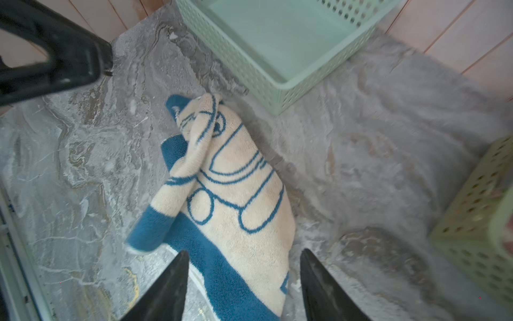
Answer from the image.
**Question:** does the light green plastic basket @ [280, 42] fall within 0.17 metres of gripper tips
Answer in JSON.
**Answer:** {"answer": false}

